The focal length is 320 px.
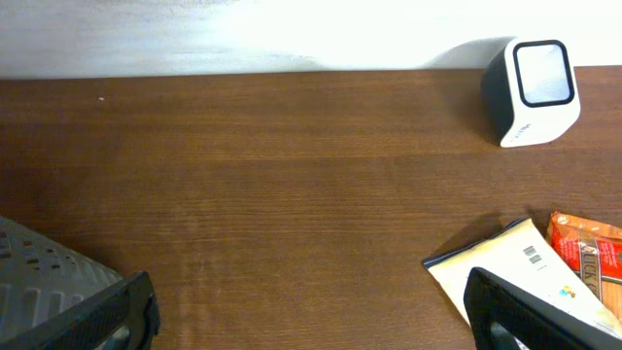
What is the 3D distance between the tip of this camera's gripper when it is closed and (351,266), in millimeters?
291

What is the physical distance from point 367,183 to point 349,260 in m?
0.103

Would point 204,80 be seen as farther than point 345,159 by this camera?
Yes

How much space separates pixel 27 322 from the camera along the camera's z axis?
184mm

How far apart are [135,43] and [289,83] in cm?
21.7

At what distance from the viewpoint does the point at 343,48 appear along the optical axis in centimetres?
45.0

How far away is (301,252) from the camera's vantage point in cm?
37.9

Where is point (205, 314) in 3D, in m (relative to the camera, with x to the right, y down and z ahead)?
(-0.120, 0.155, 0.351)

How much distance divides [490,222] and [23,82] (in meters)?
0.698

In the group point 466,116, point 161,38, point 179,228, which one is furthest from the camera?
point 466,116

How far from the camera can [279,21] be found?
0.405 metres

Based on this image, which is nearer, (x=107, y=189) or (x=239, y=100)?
(x=107, y=189)

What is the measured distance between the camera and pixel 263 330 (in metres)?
0.345

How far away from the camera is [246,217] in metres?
0.396

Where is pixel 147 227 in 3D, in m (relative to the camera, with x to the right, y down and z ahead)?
(-0.205, 0.064, 0.389)

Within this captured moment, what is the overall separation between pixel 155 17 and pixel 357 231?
0.369 meters

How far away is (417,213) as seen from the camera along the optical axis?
15.71 inches

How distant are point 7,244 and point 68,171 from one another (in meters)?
0.264

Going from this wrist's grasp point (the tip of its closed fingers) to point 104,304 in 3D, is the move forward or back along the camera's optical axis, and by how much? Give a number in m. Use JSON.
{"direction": "back", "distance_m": 0.020}

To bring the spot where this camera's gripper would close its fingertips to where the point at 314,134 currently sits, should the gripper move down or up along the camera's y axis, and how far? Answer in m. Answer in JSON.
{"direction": "up", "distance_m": 0.092}

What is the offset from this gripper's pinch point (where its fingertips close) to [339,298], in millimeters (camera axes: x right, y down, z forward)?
(32, 106, 263)

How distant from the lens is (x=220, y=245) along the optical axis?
382mm

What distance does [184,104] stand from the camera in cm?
46.1

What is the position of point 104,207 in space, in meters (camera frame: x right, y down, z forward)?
(-0.266, 0.040, 0.399)

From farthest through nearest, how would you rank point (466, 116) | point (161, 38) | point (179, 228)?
point (466, 116) > point (161, 38) > point (179, 228)

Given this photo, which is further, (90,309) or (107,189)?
(107,189)

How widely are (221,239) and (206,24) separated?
27.5 cm
